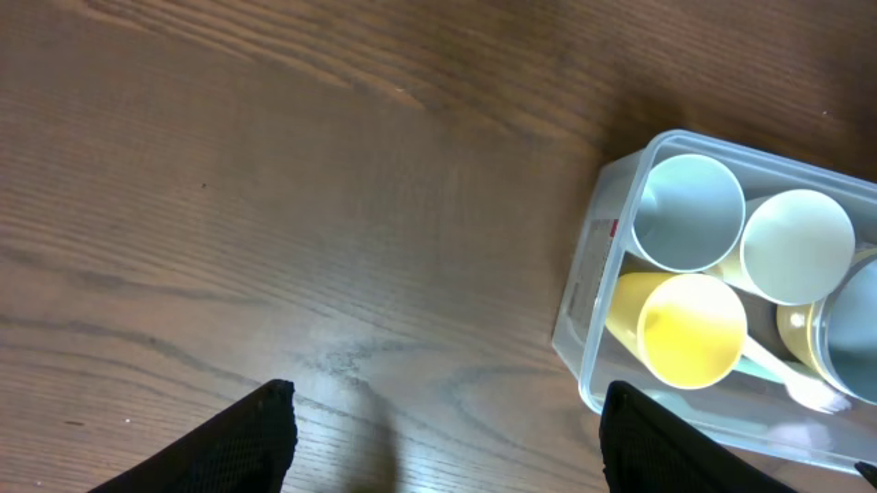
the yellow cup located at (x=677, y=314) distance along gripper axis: 19.5 centimetres
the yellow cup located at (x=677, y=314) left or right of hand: right
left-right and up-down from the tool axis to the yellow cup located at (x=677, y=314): right: 17.1 centimetres / down: 11.2 centimetres
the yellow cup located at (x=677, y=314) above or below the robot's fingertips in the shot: above
